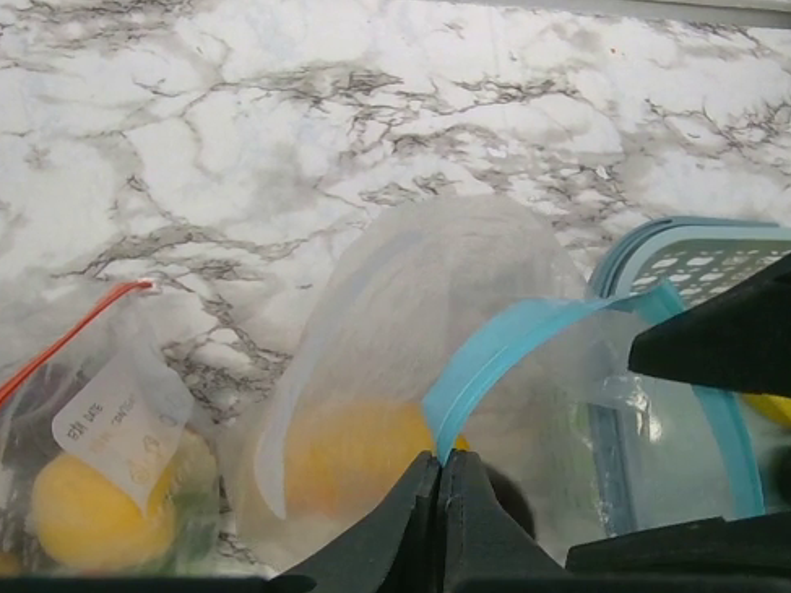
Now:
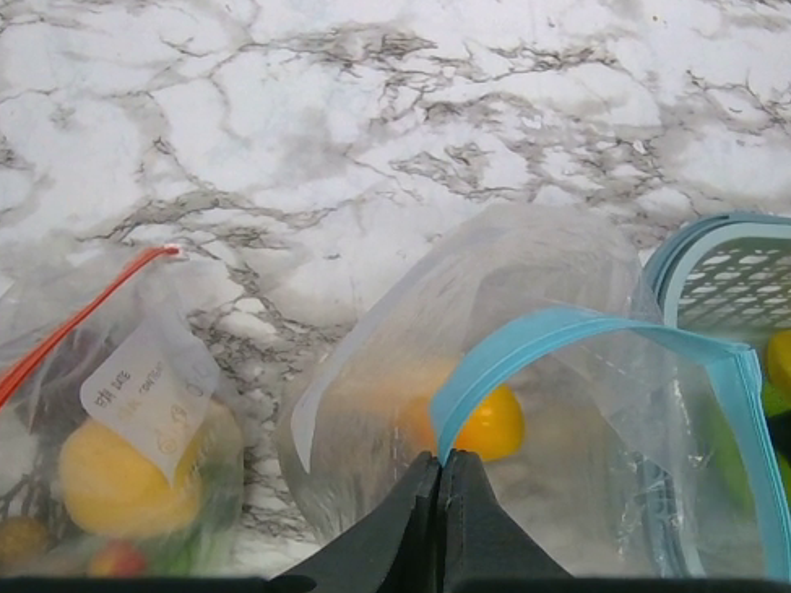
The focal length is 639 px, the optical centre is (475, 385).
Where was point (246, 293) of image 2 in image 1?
[220, 324]
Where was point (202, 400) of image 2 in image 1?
[175, 430]
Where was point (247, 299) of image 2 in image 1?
[222, 330]
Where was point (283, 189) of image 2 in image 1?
[255, 222]
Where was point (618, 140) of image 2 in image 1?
[581, 167]
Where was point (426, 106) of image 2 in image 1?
[394, 139]
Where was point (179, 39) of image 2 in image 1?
[151, 81]
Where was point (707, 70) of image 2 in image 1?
[665, 98]
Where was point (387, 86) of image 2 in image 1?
[355, 121]
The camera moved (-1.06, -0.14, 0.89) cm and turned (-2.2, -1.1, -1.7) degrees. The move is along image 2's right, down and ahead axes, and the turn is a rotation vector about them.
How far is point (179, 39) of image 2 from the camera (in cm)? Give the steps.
In image 1: (151, 81)
Lens distortion: small
Corrected for the turn = (151, 81) rotated by (2.2, 1.1, 1.7) degrees = (170, 44)
Disparity in x = 170 - 179 = -9 px, too small to triangulate
Estimated depth: about 42.0 cm
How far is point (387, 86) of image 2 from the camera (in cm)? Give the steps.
In image 1: (355, 121)
Lens distortion: small
Corrected for the turn = (355, 121) rotated by (2.2, 1.1, 1.7) degrees = (374, 89)
Disparity in x = 374 - 387 = -13 px
Pixels from centre = 374 - 475 = -101 px
Depth = (focal length * move right - pixels from centre * move ahead) / disparity = (639 * (-1.06) - (-101) * 0.89) / (-13) = (-677.34 - (-89.89)) / (-13) = -587.45 / (-13) = 45.2 cm
